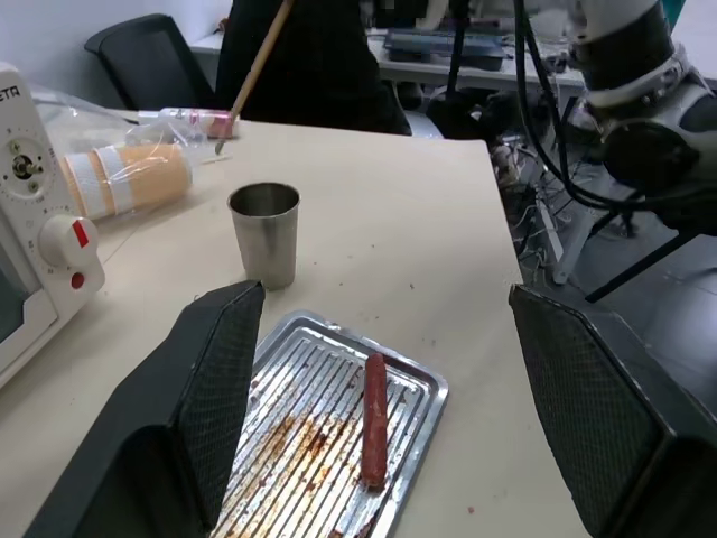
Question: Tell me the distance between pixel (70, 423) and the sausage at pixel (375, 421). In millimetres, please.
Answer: about 198 millimetres

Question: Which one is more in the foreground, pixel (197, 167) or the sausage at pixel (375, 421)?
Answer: the sausage at pixel (375, 421)

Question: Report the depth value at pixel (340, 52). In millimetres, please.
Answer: about 908 millimetres

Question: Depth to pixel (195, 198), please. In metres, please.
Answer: about 0.519 metres

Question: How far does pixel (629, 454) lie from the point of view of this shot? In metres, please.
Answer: about 0.062 metres

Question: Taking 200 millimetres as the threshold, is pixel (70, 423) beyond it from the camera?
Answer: yep

